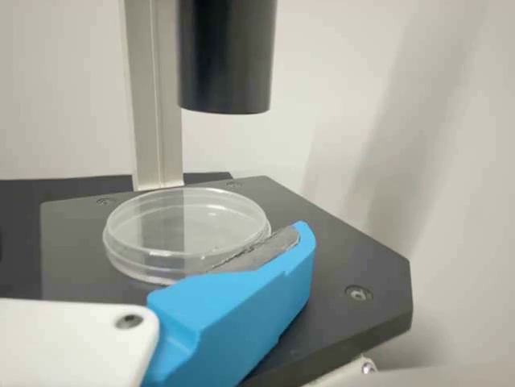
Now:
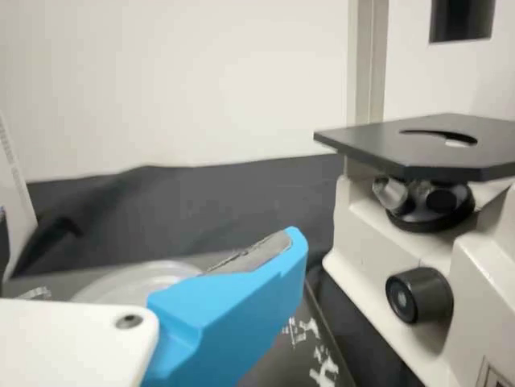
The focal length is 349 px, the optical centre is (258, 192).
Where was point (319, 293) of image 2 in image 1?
out of view
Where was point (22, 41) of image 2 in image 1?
out of view
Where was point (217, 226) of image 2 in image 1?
out of view
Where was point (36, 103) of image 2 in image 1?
out of view
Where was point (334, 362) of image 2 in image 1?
out of view
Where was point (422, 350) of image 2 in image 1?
out of view
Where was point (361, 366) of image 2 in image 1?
out of view
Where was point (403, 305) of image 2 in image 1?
out of view
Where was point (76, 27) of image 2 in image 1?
out of view
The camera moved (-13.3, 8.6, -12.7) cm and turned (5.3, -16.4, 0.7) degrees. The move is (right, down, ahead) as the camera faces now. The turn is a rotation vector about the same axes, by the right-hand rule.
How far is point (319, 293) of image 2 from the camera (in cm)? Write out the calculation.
In image 1: out of view, so can't triangulate
Estimated depth ≈ 40.1 cm
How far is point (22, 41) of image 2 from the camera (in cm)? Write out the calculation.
In image 1: out of view, so can't triangulate
Estimated depth ≈ 88.9 cm
